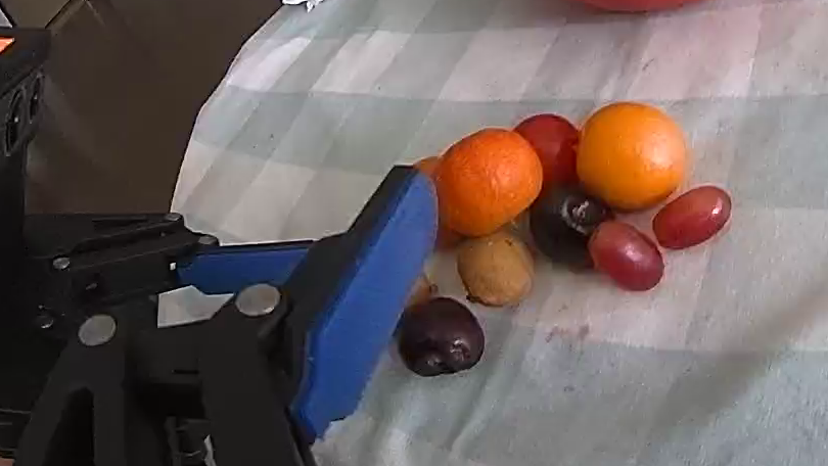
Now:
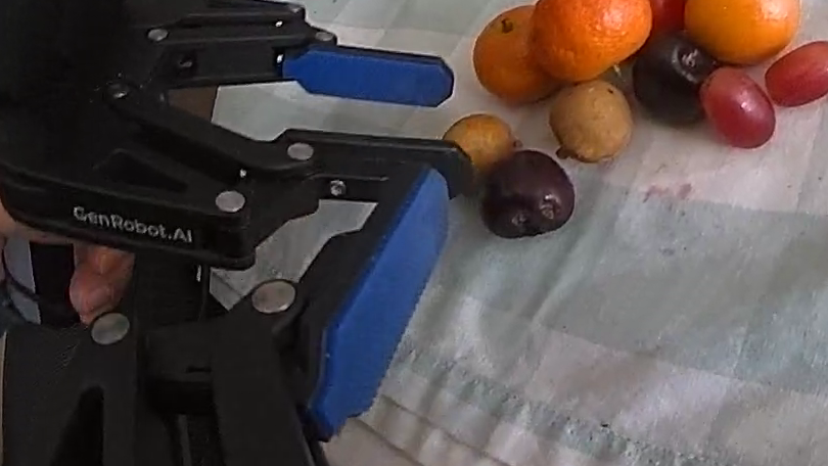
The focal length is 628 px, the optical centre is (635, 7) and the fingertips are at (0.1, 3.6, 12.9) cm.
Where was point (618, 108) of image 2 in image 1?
[517, 258]
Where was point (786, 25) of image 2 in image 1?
[671, 173]
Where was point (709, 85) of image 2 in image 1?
[596, 237]
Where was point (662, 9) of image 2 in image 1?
[555, 162]
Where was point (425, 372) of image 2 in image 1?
out of view
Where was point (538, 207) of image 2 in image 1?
[449, 351]
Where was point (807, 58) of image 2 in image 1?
[691, 204]
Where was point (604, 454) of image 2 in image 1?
out of view
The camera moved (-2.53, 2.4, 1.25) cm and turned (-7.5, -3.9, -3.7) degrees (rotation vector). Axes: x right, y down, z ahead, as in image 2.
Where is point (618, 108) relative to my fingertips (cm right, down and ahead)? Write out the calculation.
In image 1: (517, 258)
Lens distortion: too large to triangulate
Depth ≈ 19.6 cm
Right of the camera = (x - centre x) × depth / focal length = (618 - 635) × 19.6 / 628 = -0.5 cm
Down from the camera = (y - centre y) × depth / focal length = (108 - 7) × 19.6 / 628 = 3.2 cm
From the fingertips = (right, down, depth) - fingertips = (-0.5, 3.2, 19.6) - (0.1, 3.6, 12.9) = (-0.6, -0.4, 6.7) cm
If I closed now, would that point be between the fingertips? no
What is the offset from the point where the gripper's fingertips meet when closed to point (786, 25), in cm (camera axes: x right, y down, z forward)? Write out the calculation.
In image 1: (671, 173)
Lens distortion: small
Corrected for the turn = (671, 173) rotated by (7.5, 3.9, 3.7) degrees = (705, 92)
Parallax in x = 705 - 786 = -81 px
Pixels from centre = 705 - 635 = 70 px
Depth = (focal length × move right - pixels from centre × move ahead) / parallax = (628 × (-2.53) - 70 × 1.25) / (-81) = (-1588.84 - 87.5) / (-81) = -1676.34 / (-81) = 20.7 cm
Right of the camera = (x - centre x) × depth / focal length = (786 - 635) × 20.7 / 628 = 5.0 cm
Down from the camera = (y - centre y) × depth / focal length = (25 - 7) × 20.7 / 628 = 0.6 cm
From the fingertips = (right, down, depth) - fingertips = (5.0, 0.6, 20.7) - (0.1, 3.6, 12.9) = (4.9, -3.0, 7.8) cm
If I closed now, would that point be between the fingertips? no
